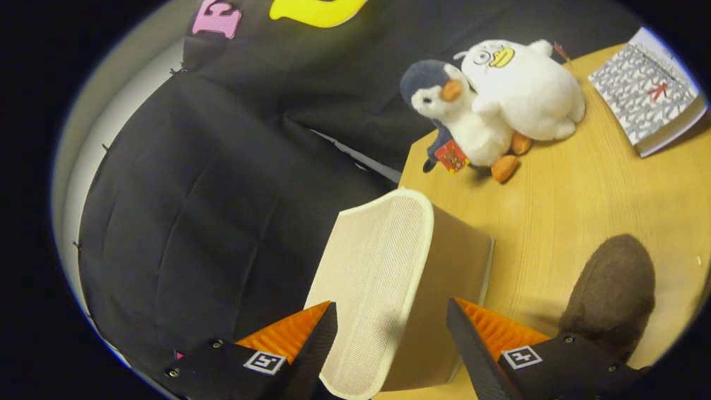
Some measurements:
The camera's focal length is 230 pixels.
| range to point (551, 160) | 10 in |
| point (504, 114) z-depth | 10 in |
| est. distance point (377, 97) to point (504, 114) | 20 in |
